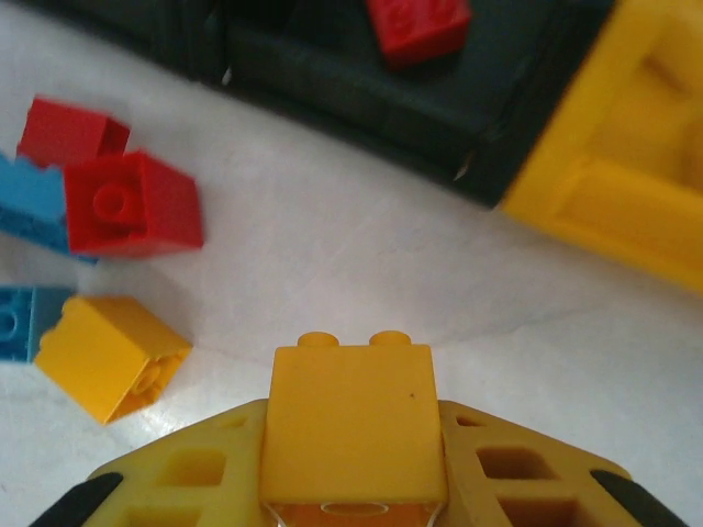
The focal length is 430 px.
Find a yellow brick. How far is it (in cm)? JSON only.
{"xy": [111, 354], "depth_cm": 15.8}
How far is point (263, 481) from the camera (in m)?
0.061
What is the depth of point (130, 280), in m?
0.193
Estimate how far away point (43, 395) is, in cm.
19.6
